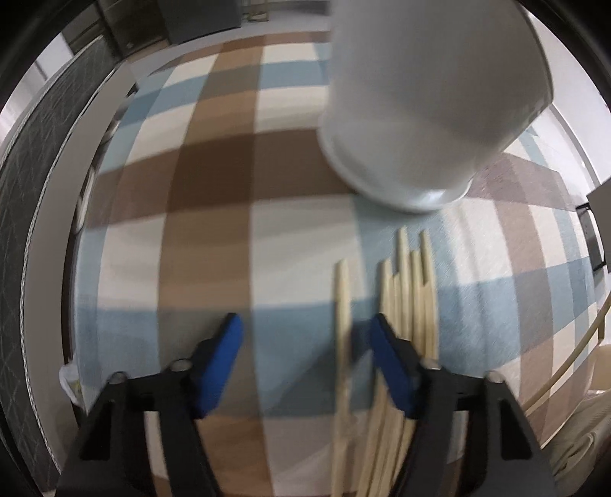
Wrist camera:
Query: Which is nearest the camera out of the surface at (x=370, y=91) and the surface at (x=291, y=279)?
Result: The surface at (x=370, y=91), by the look of it.
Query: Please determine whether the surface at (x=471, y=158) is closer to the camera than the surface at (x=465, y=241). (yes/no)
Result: Yes
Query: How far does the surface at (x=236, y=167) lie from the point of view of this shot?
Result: 5.9 inches, roughly.
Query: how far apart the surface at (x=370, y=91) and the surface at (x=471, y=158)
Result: About 2.2 inches, straight-line.
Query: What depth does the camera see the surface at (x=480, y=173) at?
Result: Approximately 6.0 inches.
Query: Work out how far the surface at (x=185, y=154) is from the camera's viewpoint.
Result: Close to 6.1 inches.
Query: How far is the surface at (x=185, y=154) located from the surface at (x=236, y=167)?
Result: About 2.0 inches apart.
